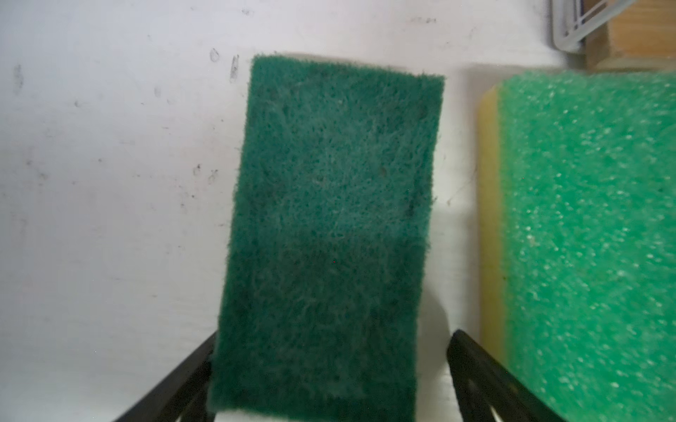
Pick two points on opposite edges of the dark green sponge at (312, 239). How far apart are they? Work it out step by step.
Real span: about 6.7 cm
Edge pixels: (231, 231), (425, 251)
Span in the image = sqrt((425 - 231)^2 + (251 - 231)^2) = 195 px
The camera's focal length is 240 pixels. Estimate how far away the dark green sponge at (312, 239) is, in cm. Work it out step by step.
Depth = focal length * real span / span in the image = 240 * 6.7 / 195 = 8.2 cm
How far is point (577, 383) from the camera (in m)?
0.08
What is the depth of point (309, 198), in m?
0.08
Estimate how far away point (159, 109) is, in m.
0.10
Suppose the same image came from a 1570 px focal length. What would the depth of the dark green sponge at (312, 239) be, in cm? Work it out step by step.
Depth = focal length * real span / span in the image = 1570 * 6.7 / 195 = 53.9 cm
